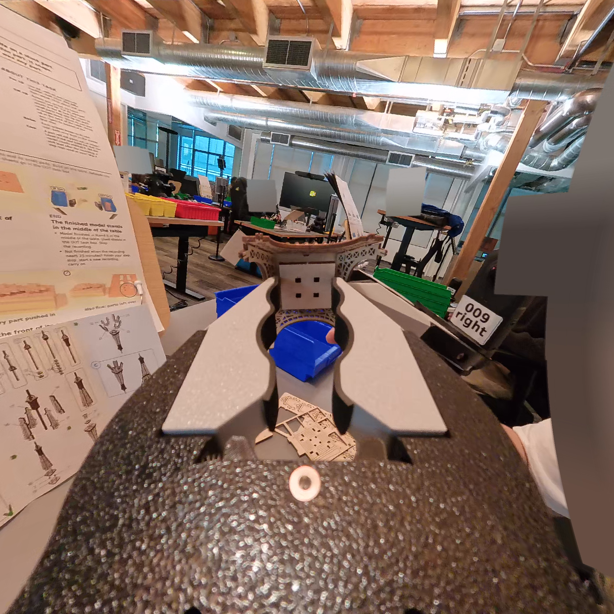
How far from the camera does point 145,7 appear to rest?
13.669ft

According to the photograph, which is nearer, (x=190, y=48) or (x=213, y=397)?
(x=213, y=397)

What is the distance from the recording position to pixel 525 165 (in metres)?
4.002

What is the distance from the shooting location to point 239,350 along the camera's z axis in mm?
86

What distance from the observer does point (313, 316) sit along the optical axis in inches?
6.62

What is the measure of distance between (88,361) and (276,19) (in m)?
5.415

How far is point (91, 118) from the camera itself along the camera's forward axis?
1.222ft

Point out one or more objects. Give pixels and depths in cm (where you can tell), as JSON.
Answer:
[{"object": "wooden model", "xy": [310, 262], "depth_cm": 15.0}, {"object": "bright blue bin", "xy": [307, 357], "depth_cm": 50.5}, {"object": "green bin", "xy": [412, 292]}]

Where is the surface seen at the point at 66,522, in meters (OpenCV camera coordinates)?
(-0.045, 0.040, 0.048)

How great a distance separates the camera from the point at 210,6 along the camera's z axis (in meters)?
3.790

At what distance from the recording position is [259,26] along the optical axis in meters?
3.556

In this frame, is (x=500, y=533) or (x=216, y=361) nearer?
(x=500, y=533)

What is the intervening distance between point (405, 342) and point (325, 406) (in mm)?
431

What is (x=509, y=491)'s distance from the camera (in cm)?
5.2

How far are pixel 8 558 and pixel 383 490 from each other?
1.203 ft

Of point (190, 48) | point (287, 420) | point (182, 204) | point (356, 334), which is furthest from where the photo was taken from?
point (190, 48)

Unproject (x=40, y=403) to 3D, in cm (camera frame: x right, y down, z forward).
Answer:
(-28.2, 10.2, 27.3)

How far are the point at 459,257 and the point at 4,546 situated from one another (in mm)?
4181
